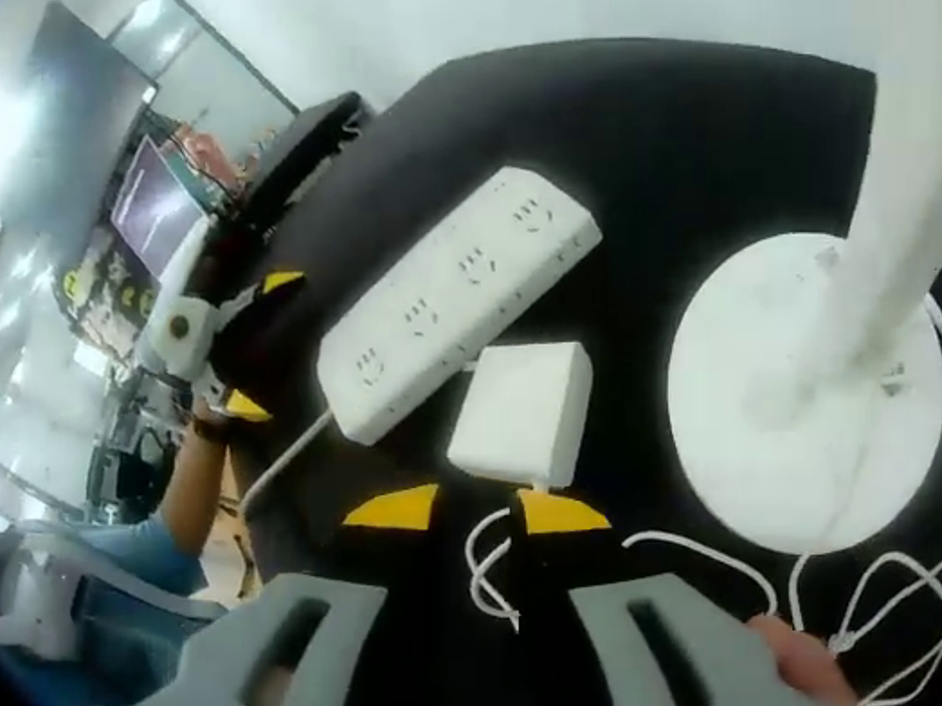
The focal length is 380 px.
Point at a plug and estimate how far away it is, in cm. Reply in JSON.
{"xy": [525, 411], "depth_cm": 15.2}
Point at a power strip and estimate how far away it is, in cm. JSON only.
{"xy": [458, 292], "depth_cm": 21.7}
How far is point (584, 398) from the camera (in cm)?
15.7
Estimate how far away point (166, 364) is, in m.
0.266
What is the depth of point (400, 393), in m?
0.213
